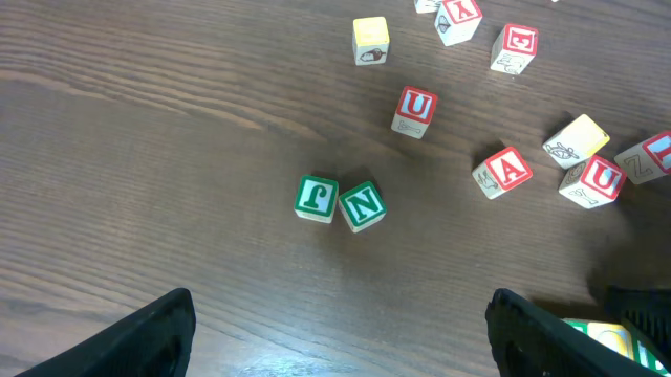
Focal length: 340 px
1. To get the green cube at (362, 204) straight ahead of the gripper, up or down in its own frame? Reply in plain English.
To aim directly at the green cube at (362, 204), the end effector must shift, in its own frame, down.
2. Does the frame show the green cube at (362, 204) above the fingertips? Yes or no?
Yes.
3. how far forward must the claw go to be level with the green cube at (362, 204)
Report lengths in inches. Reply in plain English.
The remaining forward travel before the fingers are even with the green cube at (362, 204) is 6in.
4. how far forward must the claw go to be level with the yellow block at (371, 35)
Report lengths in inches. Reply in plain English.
The remaining forward travel before the fingers are even with the yellow block at (371, 35) is 11in.
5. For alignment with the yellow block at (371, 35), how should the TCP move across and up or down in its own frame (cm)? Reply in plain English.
The alignment correction needed for the yellow block at (371, 35) in the gripper's frame is 3cm to the right and 6cm up.
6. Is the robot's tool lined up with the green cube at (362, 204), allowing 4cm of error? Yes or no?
No.
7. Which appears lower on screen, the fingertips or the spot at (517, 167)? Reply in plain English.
In the picture, the fingertips appear lower than the spot at (517, 167).
